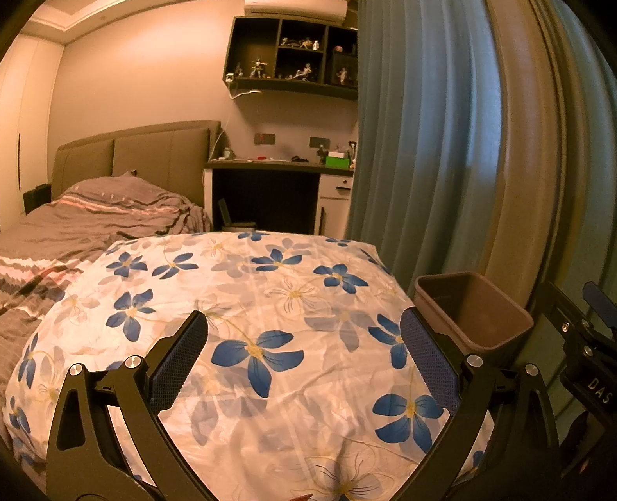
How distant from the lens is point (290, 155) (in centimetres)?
187.2

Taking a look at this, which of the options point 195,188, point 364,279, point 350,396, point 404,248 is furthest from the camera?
point 195,188

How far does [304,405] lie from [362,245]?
51.2 cm

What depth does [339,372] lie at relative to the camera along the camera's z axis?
243 millimetres

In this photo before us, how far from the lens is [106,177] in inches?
48.20

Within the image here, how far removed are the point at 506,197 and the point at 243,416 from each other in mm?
720

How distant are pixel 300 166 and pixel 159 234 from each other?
90.5cm

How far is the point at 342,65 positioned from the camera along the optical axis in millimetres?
1431

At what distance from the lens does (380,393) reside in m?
0.22

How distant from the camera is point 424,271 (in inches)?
32.30

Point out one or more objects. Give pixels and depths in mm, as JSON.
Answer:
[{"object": "floral quilt", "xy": [244, 294], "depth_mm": 348}, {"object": "brown bin", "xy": [475, 310], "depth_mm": 481}]

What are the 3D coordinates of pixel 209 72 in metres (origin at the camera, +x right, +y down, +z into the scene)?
(-0.801, -1.442, 1.405)

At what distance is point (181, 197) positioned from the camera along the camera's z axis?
1.43 meters

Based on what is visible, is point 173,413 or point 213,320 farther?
point 213,320

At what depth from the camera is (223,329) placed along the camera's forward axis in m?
0.27

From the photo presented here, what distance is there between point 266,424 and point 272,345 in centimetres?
10.4

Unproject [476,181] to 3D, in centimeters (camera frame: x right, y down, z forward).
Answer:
(53.0, -21.4, 58.6)
